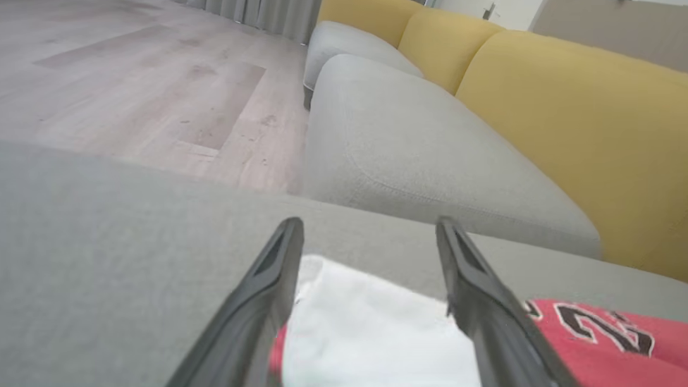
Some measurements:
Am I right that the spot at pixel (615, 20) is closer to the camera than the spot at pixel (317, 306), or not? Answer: nope
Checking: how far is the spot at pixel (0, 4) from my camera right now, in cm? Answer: 163.0cm
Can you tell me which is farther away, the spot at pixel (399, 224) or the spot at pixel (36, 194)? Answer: the spot at pixel (399, 224)
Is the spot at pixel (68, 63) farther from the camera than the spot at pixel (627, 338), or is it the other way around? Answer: the spot at pixel (68, 63)
